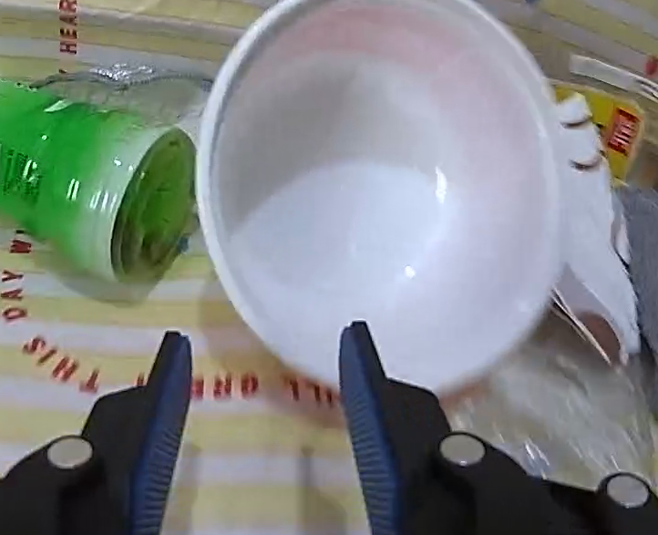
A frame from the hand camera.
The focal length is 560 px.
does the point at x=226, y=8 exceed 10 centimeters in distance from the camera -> yes
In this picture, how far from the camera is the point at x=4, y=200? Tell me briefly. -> Depth: 19.3 centimeters.
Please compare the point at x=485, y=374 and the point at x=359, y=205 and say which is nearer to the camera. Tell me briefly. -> The point at x=485, y=374 is closer.
